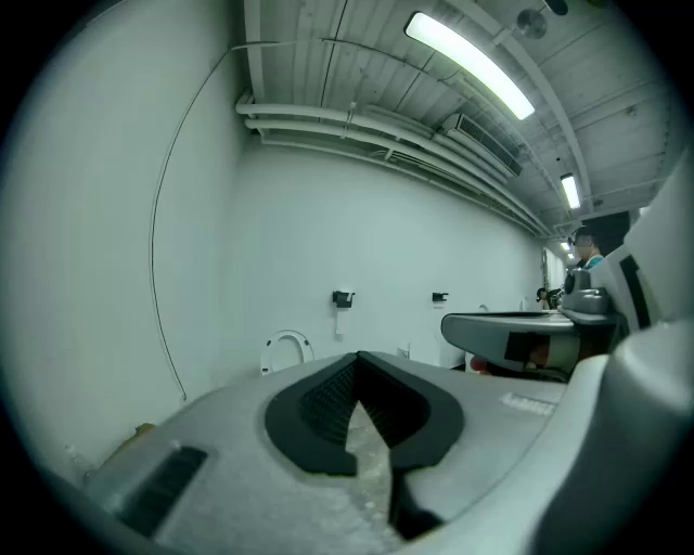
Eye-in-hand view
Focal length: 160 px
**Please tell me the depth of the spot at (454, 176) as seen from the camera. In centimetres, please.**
166.4 centimetres

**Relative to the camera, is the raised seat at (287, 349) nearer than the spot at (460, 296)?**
Yes

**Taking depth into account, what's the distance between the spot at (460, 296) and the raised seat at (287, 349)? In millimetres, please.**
2021 millimetres

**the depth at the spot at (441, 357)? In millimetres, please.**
1673 millimetres

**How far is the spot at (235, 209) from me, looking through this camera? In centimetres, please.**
121.2 centimetres

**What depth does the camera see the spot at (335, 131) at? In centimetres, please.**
115.5 centimetres

